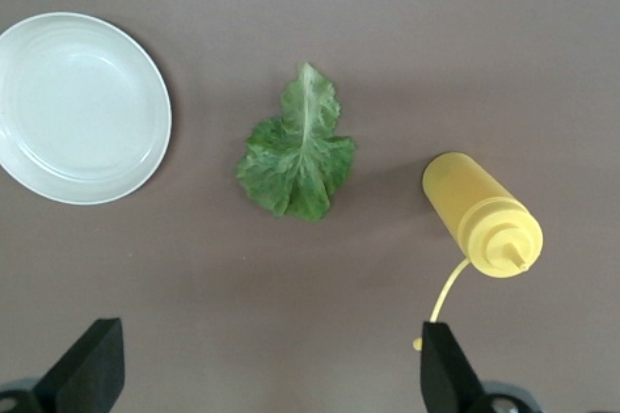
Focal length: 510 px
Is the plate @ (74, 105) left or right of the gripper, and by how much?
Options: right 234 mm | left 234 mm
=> left 234 mm
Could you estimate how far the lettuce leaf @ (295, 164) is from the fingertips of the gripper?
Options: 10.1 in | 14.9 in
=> 14.9 in
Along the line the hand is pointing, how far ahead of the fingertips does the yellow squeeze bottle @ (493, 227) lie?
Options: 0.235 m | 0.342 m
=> 0.235 m
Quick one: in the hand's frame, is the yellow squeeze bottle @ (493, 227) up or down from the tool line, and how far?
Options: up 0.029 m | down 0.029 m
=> down 0.029 m
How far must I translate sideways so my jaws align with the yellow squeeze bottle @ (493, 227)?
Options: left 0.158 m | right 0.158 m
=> right 0.158 m
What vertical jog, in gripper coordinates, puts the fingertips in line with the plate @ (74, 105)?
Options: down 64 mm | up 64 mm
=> up 64 mm
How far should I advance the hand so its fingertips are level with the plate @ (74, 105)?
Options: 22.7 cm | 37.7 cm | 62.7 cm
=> 37.7 cm
